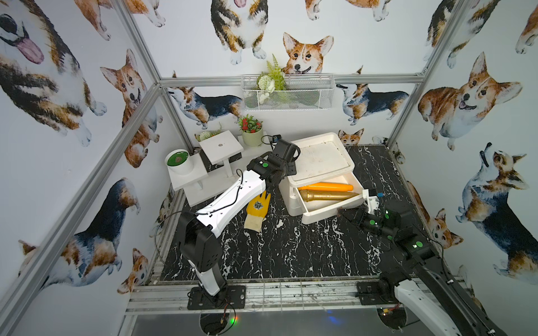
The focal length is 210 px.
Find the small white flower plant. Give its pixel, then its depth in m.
(204, 135), 1.069 m
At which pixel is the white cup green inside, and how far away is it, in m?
(180, 161), 0.869 m
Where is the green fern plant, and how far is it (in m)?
(274, 79), 0.825 m
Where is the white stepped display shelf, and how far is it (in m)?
(196, 185), 1.005 m
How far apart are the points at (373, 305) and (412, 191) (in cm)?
61.6
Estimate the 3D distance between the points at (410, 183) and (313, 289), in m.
0.750
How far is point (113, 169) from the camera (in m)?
0.646
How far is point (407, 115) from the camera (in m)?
1.086
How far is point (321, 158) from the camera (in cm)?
86.0
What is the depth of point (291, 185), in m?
0.780
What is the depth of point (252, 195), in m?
0.538
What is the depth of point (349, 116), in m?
1.127
